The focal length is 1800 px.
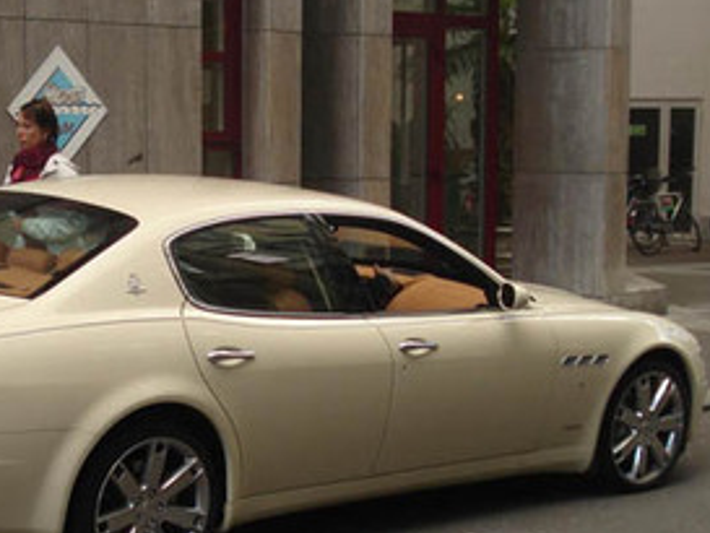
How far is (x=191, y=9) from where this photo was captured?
13.0 m

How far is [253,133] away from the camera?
13722 mm

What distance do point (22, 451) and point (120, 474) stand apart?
19.0 inches

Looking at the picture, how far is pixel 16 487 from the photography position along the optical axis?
6.51 metres

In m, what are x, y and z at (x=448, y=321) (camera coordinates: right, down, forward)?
(0.42, 0.25, 8.18)

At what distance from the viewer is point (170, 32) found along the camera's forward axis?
12.8 metres

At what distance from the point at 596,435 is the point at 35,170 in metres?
3.42

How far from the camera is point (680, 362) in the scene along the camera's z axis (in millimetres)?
9414

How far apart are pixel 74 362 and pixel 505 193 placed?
18855mm

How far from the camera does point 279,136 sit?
13.7m

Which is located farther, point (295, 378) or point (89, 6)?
point (89, 6)

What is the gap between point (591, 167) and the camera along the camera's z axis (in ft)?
56.1

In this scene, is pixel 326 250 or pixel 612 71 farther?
pixel 612 71

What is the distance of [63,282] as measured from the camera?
696 cm

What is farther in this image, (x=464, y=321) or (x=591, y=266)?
(x=591, y=266)

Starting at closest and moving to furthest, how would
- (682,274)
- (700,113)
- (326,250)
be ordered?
(326,250), (682,274), (700,113)

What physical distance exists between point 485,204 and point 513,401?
964 centimetres

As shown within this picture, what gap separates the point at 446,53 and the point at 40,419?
36.9 feet

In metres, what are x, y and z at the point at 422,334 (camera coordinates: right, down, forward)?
(0.30, 0.30, 7.99)

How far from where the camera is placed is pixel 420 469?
805cm

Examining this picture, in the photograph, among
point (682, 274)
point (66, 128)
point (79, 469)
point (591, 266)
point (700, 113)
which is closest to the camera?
point (79, 469)

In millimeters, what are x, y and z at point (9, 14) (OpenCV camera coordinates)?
(-2270, -1660, 11744)

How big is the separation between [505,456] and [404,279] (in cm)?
98
